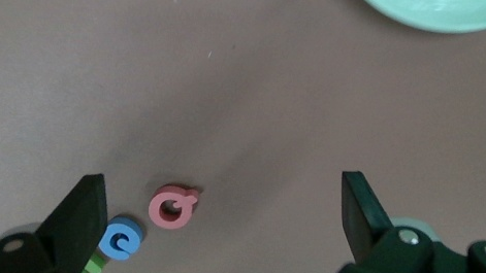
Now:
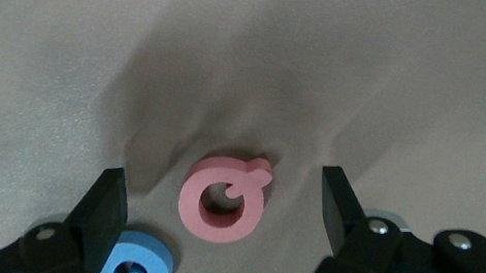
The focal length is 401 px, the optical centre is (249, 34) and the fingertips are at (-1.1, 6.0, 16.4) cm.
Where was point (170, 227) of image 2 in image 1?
[143, 217]
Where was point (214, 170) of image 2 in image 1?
[168, 193]
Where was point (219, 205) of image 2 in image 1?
[169, 210]
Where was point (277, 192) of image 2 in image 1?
[199, 207]
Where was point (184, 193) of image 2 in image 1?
[152, 202]
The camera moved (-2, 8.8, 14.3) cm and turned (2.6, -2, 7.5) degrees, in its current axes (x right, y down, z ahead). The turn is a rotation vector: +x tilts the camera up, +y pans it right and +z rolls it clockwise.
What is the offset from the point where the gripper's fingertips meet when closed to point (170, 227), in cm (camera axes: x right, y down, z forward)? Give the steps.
Match in image 1: (143, 217)
Lens distortion: small, but there's too little parallax to triangulate reliably
Estimated depth: about 16.2 cm
Right of the camera = (x - centre x) * depth / focal length = (170 - 249) * 16.2 / 401 = -3.2 cm
Down from the camera = (y - centre y) * depth / focal length = (227 - 34) * 16.2 / 401 = 7.8 cm
From the fingertips = (right, down, depth) - fingertips = (-3.2, 7.8, 16.2) - (-1.1, 6.0, 16.4) = (-2.1, 1.8, -0.2) cm
Is that point where the fingertips would close? no
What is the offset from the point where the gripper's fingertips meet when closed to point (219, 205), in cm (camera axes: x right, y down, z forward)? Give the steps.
Match in image 1: (169, 210)
Lens distortion: small, but there's too little parallax to triangulate reliably
Estimated depth: about 16.1 cm
Right of the camera = (x - centre x) * depth / focal length = (219 - 249) * 16.1 / 401 = -1.2 cm
Down from the camera = (y - centre y) * depth / focal length = (205 - 34) * 16.1 / 401 = 6.9 cm
From the fingertips = (right, down, depth) - fingertips = (-1.2, 6.9, 16.1) - (-1.1, 6.0, 16.4) = (-0.1, 0.9, -0.3) cm
Is that point where the fingertips would close? yes
